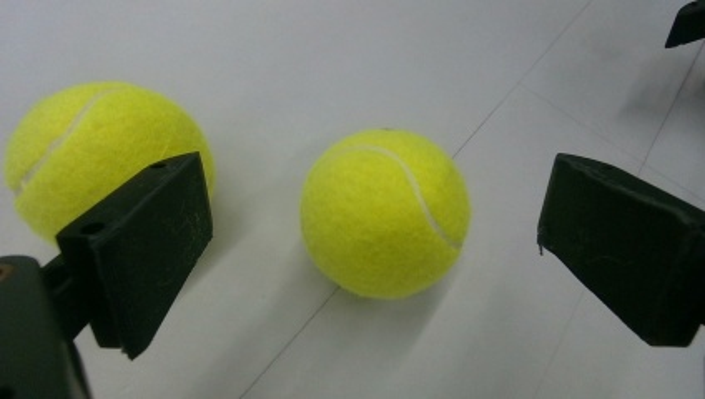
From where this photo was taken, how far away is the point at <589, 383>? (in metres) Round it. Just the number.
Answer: 0.16
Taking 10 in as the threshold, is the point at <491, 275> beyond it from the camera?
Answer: No.
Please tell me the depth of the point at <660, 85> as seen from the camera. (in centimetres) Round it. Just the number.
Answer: 27
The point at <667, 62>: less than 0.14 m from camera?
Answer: No.
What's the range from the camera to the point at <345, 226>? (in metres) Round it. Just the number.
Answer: 0.12
